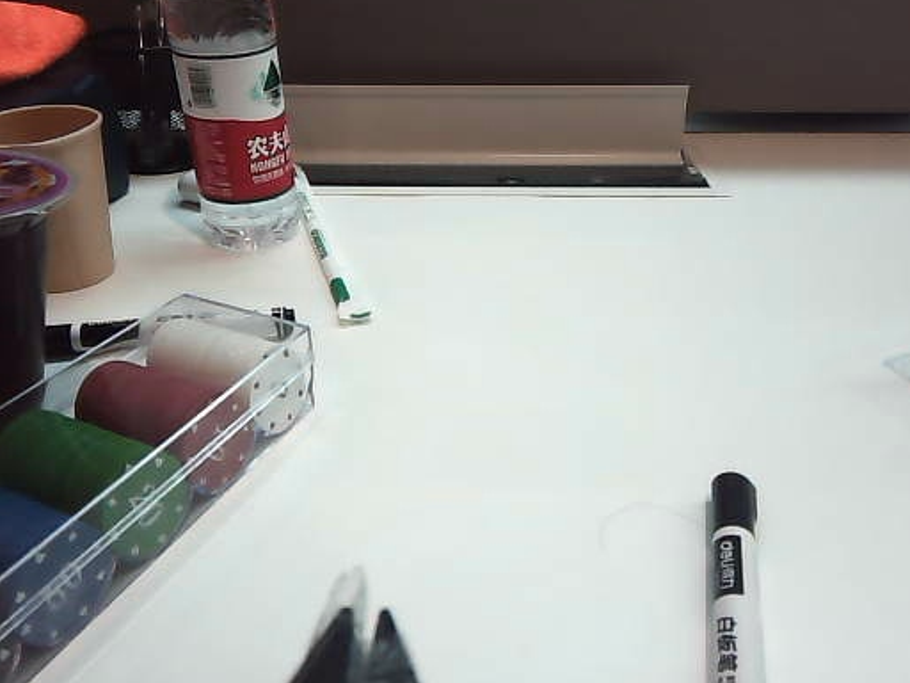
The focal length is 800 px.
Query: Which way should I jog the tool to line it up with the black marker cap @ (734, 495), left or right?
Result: Right.
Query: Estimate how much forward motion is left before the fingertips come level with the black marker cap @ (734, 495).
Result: Roughly 6.9 inches.
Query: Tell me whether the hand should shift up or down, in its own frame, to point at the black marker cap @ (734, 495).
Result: Down.
